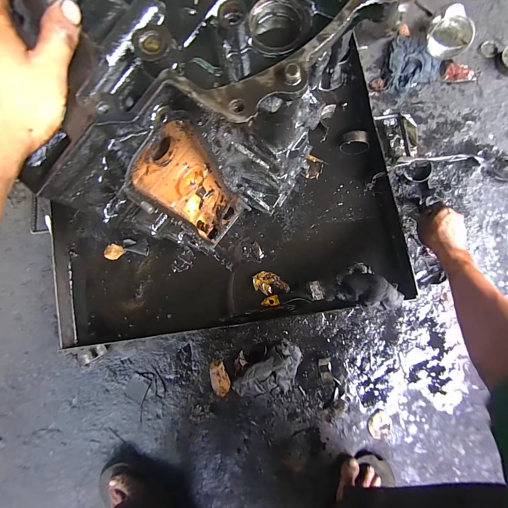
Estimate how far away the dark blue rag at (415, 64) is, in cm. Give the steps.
Endpoints: (382, 64), (441, 64)
Physical size ≈ 14.9 cm
Size in the image = 441 - 382 = 59 px
Focal length ≈ 270 px
Distance from the camera = focal length · physical size / size in the image = 270 · 14.9 / 59 = 68.2 cm
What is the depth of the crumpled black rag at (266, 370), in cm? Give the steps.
Endpoints: (240, 396), (298, 347)
Physical size ≈ 17.3 cm
Size in the image = √((298 - 240)² + (396 - 347)²) = 76 px
Distance from the camera = focal length · physical size / size in the image = 270 · 17.3 / 76 = 61.5 cm
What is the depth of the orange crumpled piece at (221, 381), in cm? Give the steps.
Endpoints: (212, 362), (225, 396)
Physical size ≈ 8.4 cm
Size in the image = √((225 - 212)² + (396 - 362)²) = 36 px
Distance from the camera = focal length · physical size / size in the image = 270 · 8.4 / 36 = 63.0 cm
